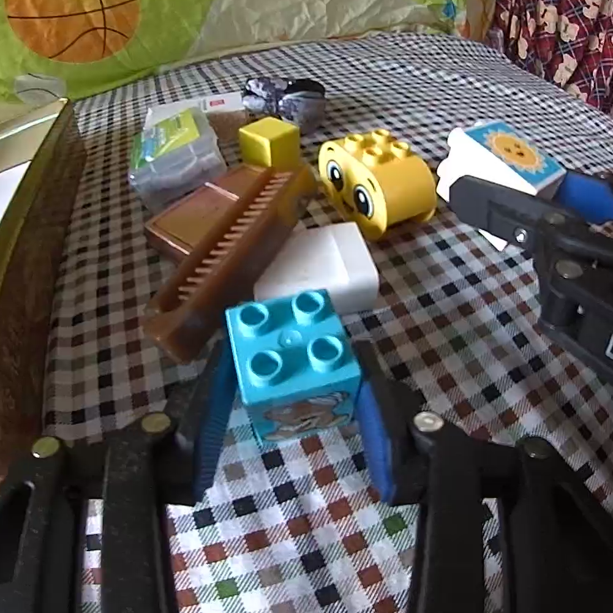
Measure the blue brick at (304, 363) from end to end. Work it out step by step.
Actual size ≈ 3.1 cm
Edge pixels: (237, 377), (353, 354)
Apparent size = √((353 - 237)² + (377 - 354)²) = 118 px
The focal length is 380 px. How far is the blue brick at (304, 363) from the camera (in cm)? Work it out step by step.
Distance from the camera = focal length · actual size / apparent size = 380 · 3.1 / 118 = 10.0 cm
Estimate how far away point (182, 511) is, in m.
0.095
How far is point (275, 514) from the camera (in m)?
0.095
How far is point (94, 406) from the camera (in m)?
0.121
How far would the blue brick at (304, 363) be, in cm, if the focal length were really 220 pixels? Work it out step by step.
Distance from the camera = focal length · actual size / apparent size = 220 · 3.1 / 118 = 5.8 cm
